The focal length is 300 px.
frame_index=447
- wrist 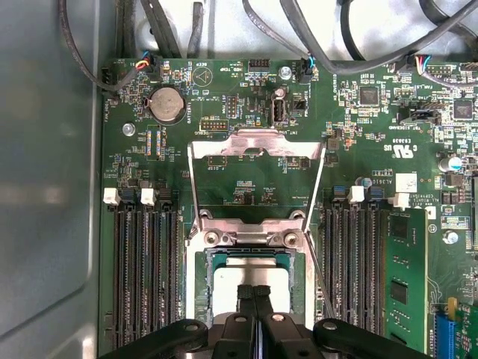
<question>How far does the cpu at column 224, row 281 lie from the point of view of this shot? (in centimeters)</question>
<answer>16.7cm</answer>
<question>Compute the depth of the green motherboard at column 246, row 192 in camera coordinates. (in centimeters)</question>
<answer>17.8cm</answer>
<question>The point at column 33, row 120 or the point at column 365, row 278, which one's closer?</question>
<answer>the point at column 33, row 120</answer>
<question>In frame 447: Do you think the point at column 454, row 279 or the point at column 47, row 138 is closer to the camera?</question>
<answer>the point at column 47, row 138</answer>
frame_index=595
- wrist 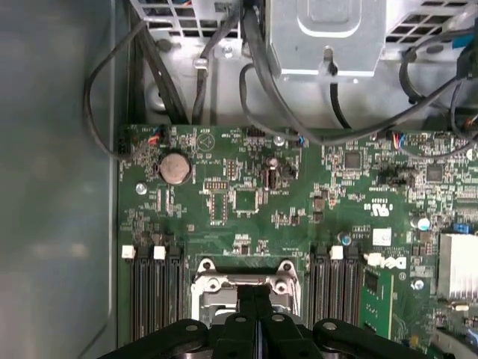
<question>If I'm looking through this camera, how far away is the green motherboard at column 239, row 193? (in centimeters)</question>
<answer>20.6cm</answer>
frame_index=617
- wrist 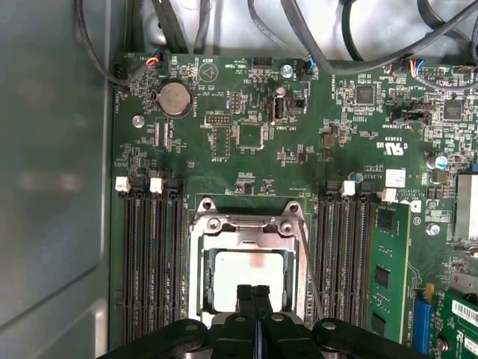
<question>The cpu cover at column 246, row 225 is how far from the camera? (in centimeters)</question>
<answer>18.7cm</answer>
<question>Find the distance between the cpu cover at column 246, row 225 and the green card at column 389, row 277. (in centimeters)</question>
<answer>8.9cm</answer>
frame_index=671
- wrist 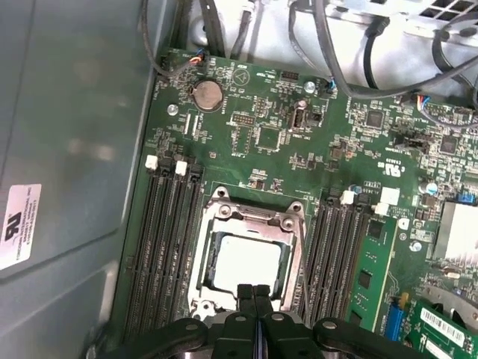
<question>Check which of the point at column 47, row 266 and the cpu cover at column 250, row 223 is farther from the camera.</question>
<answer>the cpu cover at column 250, row 223</answer>
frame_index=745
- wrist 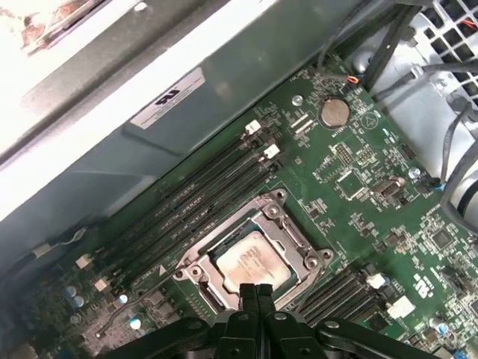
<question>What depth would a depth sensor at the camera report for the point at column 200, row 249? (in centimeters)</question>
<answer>21.5cm</answer>
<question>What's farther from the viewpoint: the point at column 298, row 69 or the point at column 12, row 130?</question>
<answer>the point at column 298, row 69</answer>
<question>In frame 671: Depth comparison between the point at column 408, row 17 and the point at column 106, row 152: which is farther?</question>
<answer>the point at column 408, row 17</answer>
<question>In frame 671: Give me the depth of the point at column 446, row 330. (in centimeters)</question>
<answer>16.8cm</answer>
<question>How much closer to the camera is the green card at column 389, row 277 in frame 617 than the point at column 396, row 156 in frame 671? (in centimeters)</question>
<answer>4.7cm</answer>
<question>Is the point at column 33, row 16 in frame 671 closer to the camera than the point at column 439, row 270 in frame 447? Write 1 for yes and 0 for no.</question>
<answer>1</answer>
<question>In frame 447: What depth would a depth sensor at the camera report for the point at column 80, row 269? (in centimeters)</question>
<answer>16.0cm</answer>
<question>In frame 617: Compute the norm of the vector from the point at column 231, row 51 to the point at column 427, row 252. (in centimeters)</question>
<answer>18.9cm</answer>
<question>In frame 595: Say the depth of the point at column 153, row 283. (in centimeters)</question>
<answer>20.5cm</answer>
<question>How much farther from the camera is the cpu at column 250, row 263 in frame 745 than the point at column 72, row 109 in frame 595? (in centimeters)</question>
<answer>5.8cm</answer>
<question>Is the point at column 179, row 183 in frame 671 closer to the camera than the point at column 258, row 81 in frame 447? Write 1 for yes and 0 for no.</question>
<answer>0</answer>
